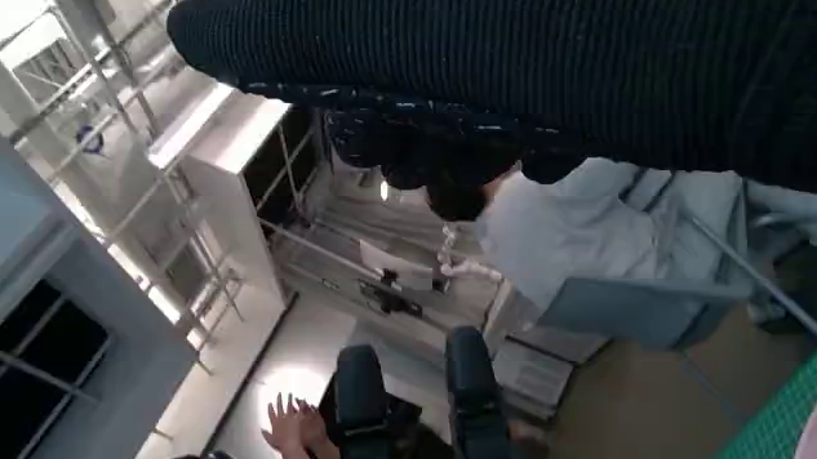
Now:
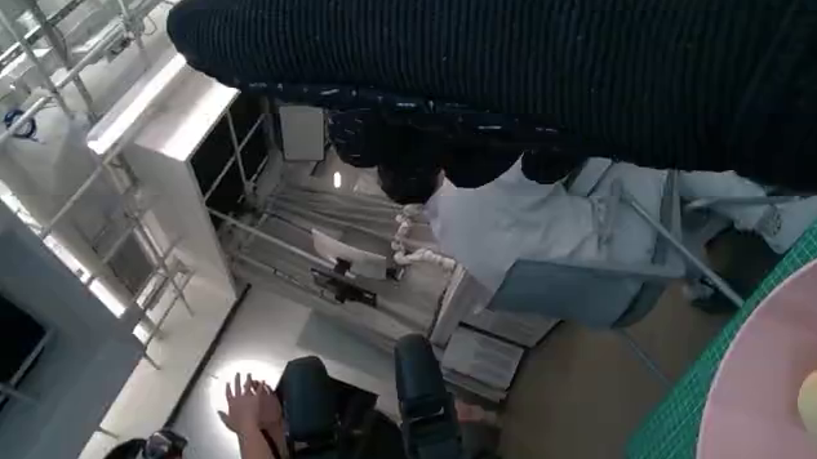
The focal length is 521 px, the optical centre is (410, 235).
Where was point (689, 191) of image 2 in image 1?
[761, 208]
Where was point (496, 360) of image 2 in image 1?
[543, 376]
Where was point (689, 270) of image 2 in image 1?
[757, 290]
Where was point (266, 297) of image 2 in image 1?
[314, 306]
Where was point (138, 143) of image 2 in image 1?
[195, 157]
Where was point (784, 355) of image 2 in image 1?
out of view
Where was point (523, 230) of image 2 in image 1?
[575, 246]
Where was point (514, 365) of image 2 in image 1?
[563, 382]
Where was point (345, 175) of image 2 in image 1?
[392, 187]
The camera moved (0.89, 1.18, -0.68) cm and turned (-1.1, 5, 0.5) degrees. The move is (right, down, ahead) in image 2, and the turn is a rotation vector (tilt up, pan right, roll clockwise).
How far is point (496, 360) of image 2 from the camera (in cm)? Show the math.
Same point in image 1: (543, 376)
Lens distortion: small
Without the rotation = (543, 376) rotated by (1.1, -5, -0.5) degrees = (496, 362)
Parallax in y = 362 - 360 = 2 px, too small to triangulate
Depth by eye ~ 426.7 cm
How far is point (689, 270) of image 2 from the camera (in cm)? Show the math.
Same point in image 1: (757, 290)
Lens distortion: small
Without the rotation = (757, 290) rotated by (1.1, -5, -0.5) degrees = (695, 275)
Parallax in x = 695 - 689 = 6 px, too small to triangulate
Depth by eye ~ 131.7 cm
